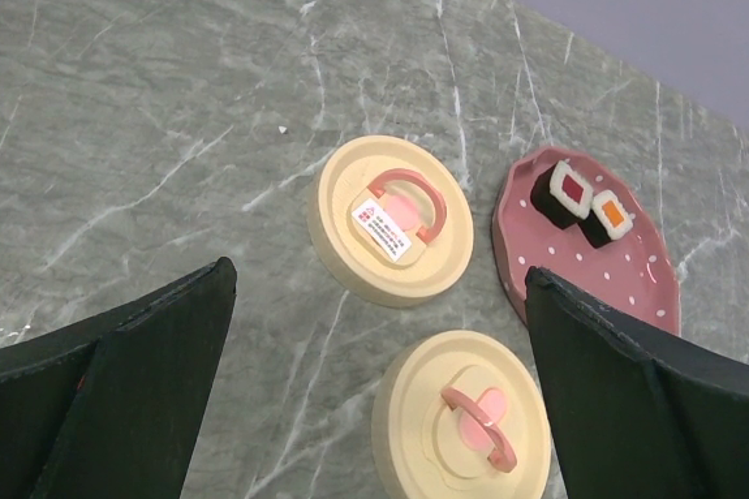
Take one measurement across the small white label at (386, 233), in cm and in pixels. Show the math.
Real size ≈ 4.0 cm
Edges: (361, 205), (404, 253)
Apparent size = sqrt((404 - 361)^2 + (253 - 205)^2) = 64 px
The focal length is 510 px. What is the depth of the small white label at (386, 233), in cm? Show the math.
Depth = focal length * real size / apparent size = 510 * 4.0 / 64 = 31.9 cm
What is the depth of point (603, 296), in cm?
41.1
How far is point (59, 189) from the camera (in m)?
0.256
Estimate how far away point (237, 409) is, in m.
0.255
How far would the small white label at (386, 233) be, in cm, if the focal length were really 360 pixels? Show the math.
Depth = focal length * real size / apparent size = 360 * 4.0 / 64 = 22.5 cm
